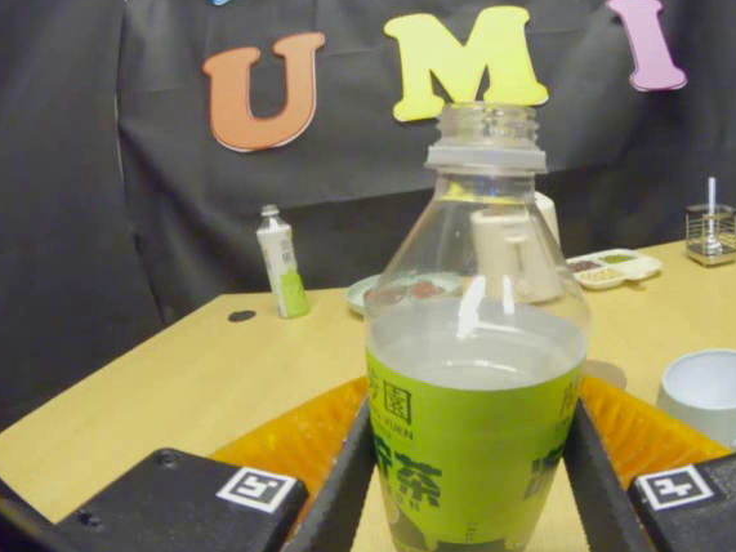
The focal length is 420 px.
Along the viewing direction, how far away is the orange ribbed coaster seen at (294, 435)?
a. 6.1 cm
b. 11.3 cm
b. 11.3 cm

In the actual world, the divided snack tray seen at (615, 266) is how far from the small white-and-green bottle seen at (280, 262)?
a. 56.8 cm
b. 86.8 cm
a. 56.8 cm

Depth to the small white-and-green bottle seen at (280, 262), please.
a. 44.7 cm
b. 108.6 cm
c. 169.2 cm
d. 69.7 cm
d. 69.7 cm

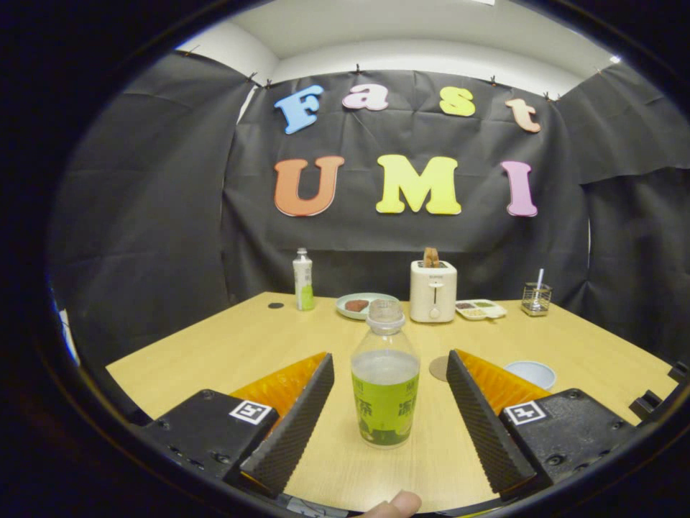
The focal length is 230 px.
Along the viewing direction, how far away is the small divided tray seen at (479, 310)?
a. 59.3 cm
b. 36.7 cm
a. 59.3 cm

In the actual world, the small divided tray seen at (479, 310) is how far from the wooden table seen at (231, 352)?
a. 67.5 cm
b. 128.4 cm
a. 67.5 cm

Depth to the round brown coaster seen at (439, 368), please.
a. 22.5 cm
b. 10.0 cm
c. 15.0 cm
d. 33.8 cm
d. 33.8 cm

